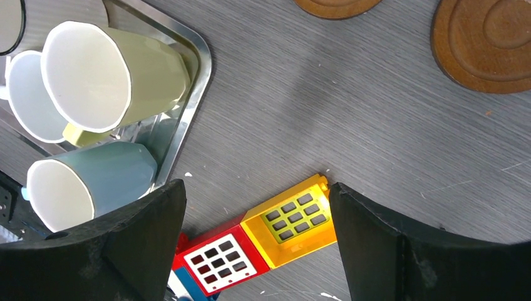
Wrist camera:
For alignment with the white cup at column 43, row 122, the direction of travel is left.
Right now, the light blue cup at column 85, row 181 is 7.1 inches from the gripper tips.
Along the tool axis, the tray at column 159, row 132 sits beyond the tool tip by 6.0 inches.
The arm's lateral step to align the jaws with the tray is 4.9 inches left.
